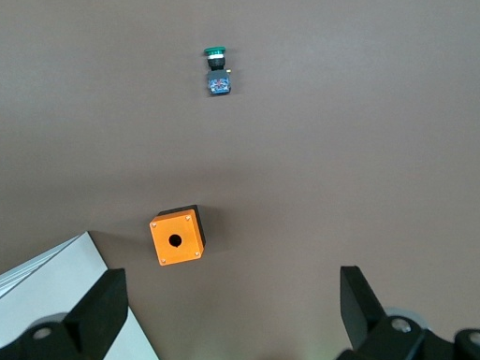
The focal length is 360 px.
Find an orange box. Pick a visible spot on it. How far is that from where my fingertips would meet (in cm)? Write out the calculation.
Where the fingertips would meet: at (233, 273), depth ≈ 16.4 cm
Orange box: at (177, 231), depth ≈ 60.0 cm
Forward = object depth - fingertip depth = 60.0 - 16.4 = 43.6 cm
Right of the fingertips ≈ -12.3 cm
Down from the fingertips ≈ 8.9 cm
Distance = sqrt(forward^2 + right^2 + down^2) = sqrt(43.6^2 + (-12.3)^2 + 8.9^2) = 46.2 cm
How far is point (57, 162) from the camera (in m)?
0.651
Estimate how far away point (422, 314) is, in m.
0.675
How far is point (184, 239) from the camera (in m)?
0.601
